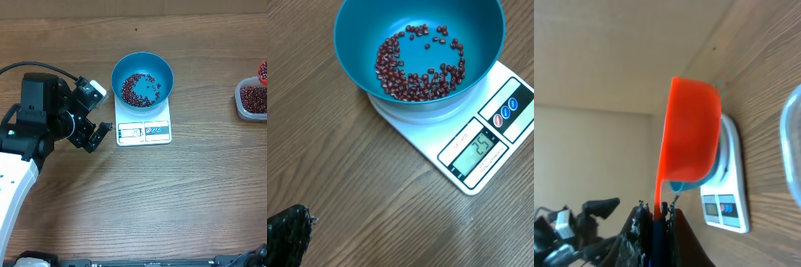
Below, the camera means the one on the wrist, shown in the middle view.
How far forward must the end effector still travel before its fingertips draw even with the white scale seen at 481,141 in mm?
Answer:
Approximately 177 millimetres
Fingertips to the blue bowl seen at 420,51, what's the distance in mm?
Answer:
Approximately 239 millimetres
